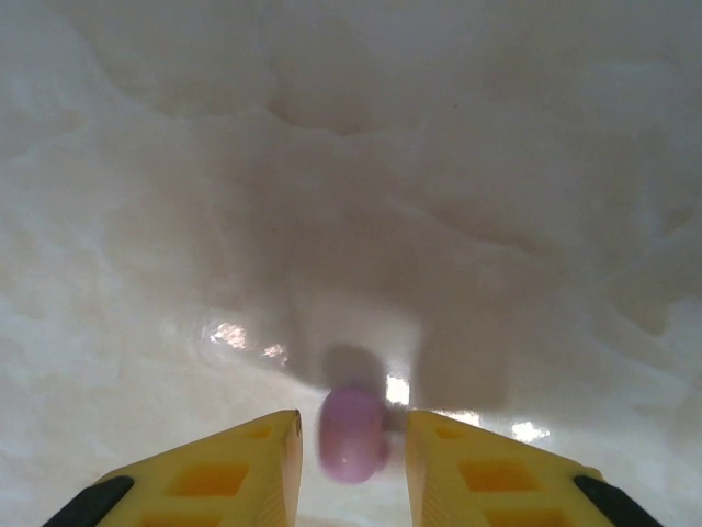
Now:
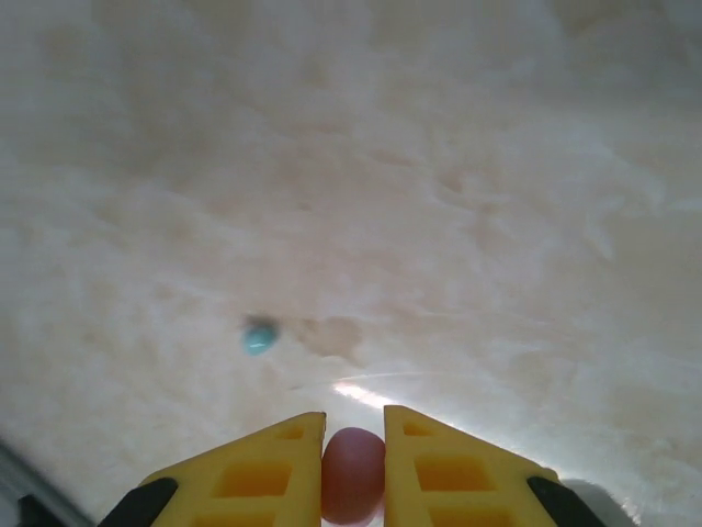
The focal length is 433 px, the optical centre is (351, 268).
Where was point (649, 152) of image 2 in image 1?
out of view
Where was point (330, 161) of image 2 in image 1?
[308, 206]
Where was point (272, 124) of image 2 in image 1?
[120, 71]
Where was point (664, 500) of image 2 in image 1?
out of view
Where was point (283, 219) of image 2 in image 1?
[170, 319]
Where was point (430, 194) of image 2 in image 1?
[579, 328]
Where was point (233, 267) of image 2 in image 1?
[42, 396]
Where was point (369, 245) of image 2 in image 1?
[399, 407]
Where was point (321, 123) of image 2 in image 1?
[284, 96]
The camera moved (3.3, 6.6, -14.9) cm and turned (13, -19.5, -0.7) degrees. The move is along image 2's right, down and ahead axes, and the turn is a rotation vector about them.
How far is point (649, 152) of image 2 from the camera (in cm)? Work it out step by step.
In image 1: out of view, so can't triangulate
Estimated depth ≈ 16.5 cm
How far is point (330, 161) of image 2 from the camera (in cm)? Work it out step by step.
In image 1: (308, 206)
Lens distortion: small
Without the rotation = (308, 206) rotated by (-13, 19.5, 0.7) degrees = (458, 306)
Shift in y = 306 − 161 = 145 px
Pixels from centre = 306 − 268 = 38 px
Depth = (focal length × move down − pixels from centre × move ahead) / shift = (433 × 6.6 − 38 × (-14.9)) / 145 = (2857.8 − (-566.2)) / 145 = 3424 / 145 = 23.6 cm
